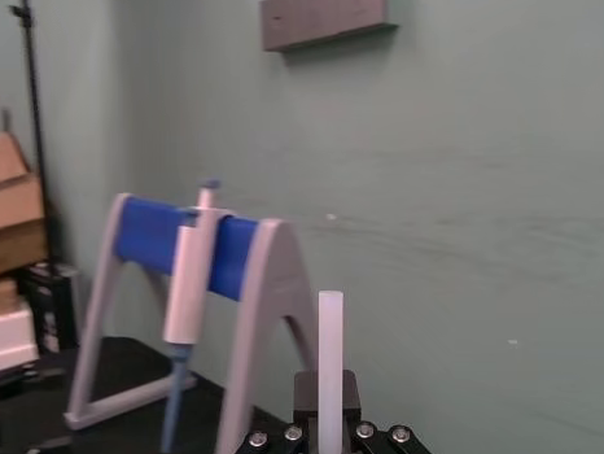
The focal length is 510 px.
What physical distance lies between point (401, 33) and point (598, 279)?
412mm

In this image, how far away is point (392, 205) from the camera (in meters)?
0.779

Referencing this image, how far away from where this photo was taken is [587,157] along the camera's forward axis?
0.578 meters

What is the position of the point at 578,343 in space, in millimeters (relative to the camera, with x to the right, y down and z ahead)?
(332, 139, 621)

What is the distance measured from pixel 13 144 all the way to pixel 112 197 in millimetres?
504

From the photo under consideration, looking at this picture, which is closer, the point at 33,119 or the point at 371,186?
the point at 371,186

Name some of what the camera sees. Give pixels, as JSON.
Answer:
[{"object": "rod", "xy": [331, 376]}]

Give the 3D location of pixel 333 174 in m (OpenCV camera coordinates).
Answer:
(0.053, -0.088, 0.850)

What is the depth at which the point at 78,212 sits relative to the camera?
1.657 meters

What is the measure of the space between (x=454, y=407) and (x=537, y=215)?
1.031ft

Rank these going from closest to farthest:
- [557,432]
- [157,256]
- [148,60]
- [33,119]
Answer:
[157,256] → [557,432] → [33,119] → [148,60]

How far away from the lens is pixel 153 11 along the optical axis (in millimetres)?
1162

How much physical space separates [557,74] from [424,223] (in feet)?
0.861

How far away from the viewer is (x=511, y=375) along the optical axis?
2.259 feet

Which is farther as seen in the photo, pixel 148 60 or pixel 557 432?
pixel 148 60

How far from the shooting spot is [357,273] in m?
0.849

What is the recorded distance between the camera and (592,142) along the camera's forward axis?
57.1cm

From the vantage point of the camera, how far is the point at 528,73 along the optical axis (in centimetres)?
60.7
